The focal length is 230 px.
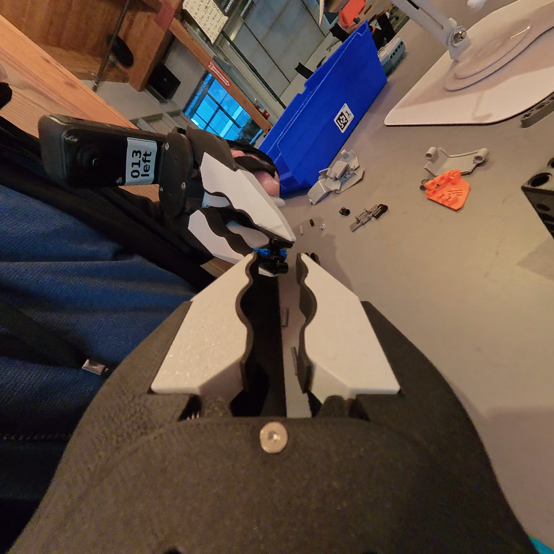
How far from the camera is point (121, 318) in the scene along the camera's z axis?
24.4cm

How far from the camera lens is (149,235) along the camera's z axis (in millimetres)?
322

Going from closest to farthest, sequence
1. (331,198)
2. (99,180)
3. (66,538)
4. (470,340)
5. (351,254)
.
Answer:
(66,538) < (470,340) < (99,180) < (351,254) < (331,198)

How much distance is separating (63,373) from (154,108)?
567.3 cm

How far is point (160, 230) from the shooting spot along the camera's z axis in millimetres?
363

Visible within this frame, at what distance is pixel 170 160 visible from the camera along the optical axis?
0.21 m

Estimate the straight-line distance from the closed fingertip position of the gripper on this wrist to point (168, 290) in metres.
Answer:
0.21

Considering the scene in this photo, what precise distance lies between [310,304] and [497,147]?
0.23 metres

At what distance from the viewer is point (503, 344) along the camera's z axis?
124mm

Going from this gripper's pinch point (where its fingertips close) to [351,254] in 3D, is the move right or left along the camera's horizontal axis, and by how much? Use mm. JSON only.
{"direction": "right", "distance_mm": 81}

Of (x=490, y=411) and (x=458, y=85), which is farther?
(x=458, y=85)

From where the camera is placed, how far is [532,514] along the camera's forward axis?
0.09 metres

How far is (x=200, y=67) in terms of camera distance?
15.853ft

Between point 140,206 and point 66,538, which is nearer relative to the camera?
point 66,538

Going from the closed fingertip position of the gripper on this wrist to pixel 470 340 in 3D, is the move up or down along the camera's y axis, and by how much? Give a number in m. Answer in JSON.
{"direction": "down", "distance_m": 0.052}

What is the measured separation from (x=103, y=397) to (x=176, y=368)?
0.02 m

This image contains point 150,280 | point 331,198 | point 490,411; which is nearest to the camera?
point 490,411

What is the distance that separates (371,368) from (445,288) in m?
0.13

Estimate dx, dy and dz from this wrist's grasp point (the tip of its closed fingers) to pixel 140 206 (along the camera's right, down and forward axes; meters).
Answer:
(-0.226, -0.101, 0.231)

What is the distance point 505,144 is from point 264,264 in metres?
0.22

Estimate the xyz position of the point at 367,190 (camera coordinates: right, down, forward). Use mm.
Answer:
(118, -113, 301)

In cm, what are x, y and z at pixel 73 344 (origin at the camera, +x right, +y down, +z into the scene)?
(-18.3, 6.1, 20.9)

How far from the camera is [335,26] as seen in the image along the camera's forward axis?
328.5cm

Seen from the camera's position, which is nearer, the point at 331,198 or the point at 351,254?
the point at 351,254

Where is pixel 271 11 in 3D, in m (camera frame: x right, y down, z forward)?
(-0.113, -5.651, 4.940)

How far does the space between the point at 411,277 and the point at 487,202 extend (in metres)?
0.07

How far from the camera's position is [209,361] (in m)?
0.07
